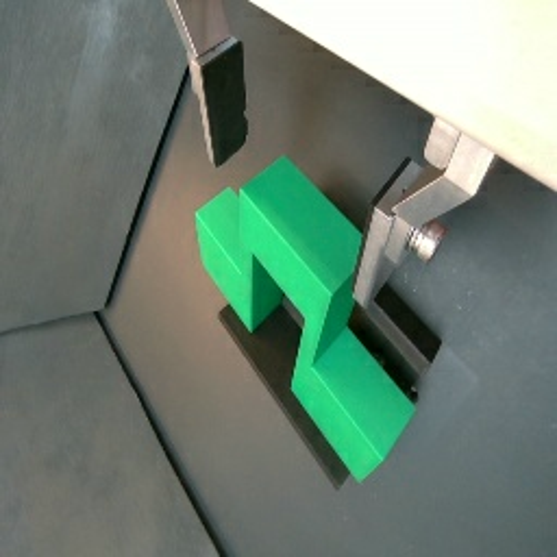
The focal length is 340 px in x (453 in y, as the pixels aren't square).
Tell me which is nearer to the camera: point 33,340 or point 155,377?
point 155,377

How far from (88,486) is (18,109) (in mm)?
267

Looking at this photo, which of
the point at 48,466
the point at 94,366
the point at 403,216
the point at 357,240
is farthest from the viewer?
the point at 94,366

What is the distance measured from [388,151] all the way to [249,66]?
0.126m

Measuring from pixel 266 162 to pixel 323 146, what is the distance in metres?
0.048

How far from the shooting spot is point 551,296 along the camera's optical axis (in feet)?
0.577

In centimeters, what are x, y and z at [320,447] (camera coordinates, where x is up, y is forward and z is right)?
(-8.0, 21.3, 3.1)

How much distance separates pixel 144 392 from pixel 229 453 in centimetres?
11.7

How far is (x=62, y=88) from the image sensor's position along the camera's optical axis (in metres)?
0.295

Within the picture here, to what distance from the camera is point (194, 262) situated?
12.26 inches

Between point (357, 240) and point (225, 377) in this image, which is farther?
point (225, 377)

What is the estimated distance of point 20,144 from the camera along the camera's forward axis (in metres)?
0.309

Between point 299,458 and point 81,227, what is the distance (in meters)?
0.271

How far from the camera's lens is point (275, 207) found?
0.528 ft

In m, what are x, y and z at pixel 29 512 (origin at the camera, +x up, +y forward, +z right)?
(-0.163, 0.311, -0.225)

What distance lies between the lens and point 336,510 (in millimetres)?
246

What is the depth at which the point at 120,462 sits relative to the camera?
330 mm

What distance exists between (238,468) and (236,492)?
17 millimetres

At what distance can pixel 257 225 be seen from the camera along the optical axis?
16.7 centimetres

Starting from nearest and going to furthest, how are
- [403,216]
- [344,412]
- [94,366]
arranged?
[403,216], [344,412], [94,366]

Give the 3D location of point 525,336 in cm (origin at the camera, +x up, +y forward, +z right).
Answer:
(-2.4, 18.2, 13.7)

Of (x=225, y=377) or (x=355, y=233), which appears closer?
(x=355, y=233)

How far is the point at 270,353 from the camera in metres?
0.238
